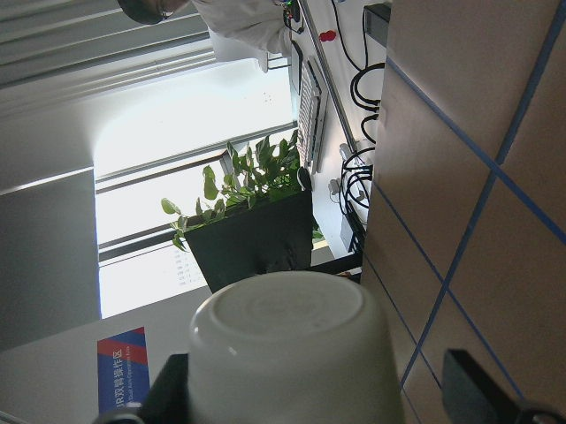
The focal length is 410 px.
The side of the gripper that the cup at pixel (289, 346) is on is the left.
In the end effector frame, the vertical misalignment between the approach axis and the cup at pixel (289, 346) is 2.4 centimeters up.
